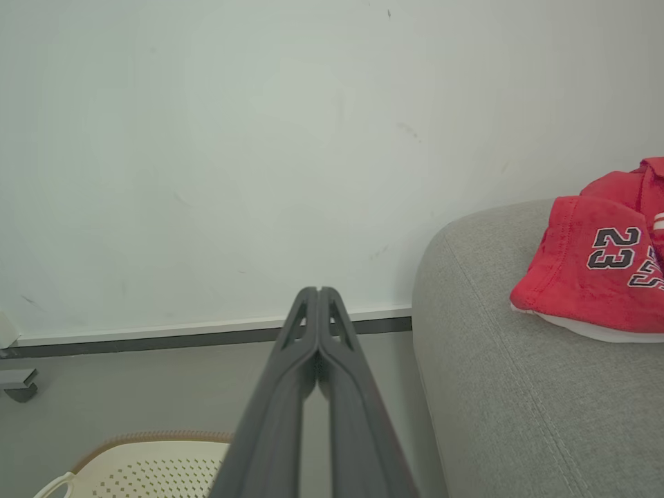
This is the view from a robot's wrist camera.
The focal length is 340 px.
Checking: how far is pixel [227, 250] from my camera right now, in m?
Estimated at 0.690 m.
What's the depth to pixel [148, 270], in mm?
Pixel [148, 270] sits about 721 mm away.
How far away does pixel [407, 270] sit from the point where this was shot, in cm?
It's about 69.7 cm away.
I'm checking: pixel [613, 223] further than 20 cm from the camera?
Yes
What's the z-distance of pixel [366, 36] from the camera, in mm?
511 mm or so.
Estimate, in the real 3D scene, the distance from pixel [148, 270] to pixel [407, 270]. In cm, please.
Around 55.8 cm.
